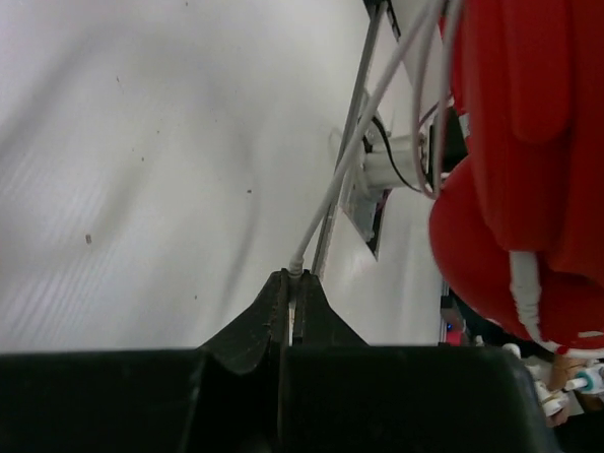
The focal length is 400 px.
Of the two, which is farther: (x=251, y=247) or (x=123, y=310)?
(x=251, y=247)

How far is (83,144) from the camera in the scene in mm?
211

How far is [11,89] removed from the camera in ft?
0.605

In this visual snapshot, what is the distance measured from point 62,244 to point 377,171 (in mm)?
380

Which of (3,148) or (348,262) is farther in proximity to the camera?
(348,262)

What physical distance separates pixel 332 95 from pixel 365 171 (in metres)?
0.101

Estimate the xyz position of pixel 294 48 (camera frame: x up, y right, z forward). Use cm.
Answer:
(18.3, -0.7, 41.0)

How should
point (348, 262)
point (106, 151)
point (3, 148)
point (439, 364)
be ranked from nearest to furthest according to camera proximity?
point (439, 364), point (3, 148), point (106, 151), point (348, 262)

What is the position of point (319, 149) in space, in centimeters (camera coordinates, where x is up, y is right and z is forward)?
(8.5, 1.9, 44.1)

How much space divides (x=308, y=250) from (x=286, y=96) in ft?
0.500

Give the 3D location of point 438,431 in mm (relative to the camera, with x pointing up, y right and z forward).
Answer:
(-16, 10, 30)

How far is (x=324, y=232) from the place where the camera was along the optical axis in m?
0.433

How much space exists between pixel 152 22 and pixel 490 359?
0.286m

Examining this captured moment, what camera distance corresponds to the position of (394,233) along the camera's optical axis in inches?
24.79

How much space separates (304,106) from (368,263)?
0.731 feet

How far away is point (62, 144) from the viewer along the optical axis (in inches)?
7.95

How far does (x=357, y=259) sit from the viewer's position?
0.496 m

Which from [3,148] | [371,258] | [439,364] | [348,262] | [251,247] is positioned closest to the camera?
[439,364]

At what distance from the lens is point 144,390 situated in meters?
0.033

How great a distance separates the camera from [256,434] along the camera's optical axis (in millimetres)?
63

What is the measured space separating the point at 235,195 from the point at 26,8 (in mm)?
163

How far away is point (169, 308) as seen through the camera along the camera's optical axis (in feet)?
0.818

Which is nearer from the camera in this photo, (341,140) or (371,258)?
(341,140)
